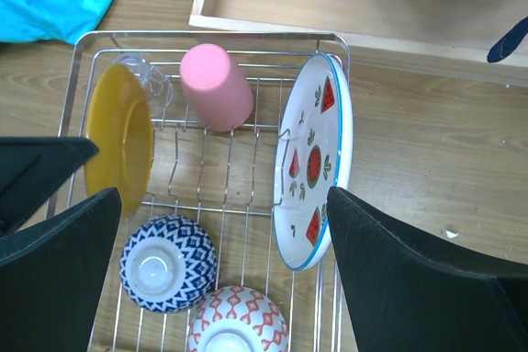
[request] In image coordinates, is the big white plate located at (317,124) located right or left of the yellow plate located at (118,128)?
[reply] right
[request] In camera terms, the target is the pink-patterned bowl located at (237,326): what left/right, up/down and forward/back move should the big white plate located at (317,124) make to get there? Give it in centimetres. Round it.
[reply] 8 left, 21 down, 2 forward
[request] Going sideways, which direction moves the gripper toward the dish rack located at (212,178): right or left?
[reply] left
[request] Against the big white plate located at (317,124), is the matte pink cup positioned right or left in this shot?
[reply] left
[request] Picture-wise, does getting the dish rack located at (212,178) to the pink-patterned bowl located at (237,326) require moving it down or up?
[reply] down
